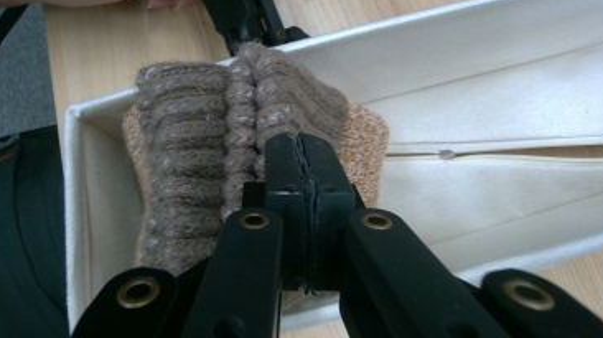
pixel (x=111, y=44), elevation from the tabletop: 0 millimeters.
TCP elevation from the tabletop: 120 millimeters.
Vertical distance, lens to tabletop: 231 millimeters.
